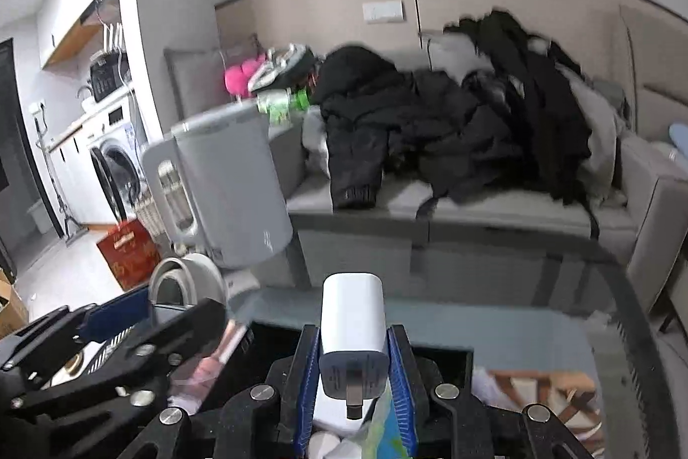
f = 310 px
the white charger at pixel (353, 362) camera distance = 10 cm
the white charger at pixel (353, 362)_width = 2 cm
